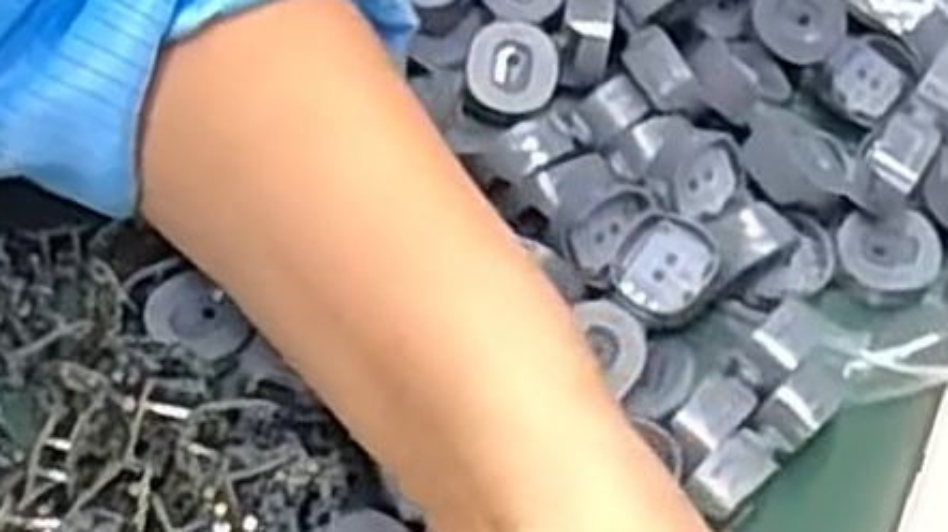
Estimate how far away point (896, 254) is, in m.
0.434
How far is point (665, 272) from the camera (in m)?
0.409
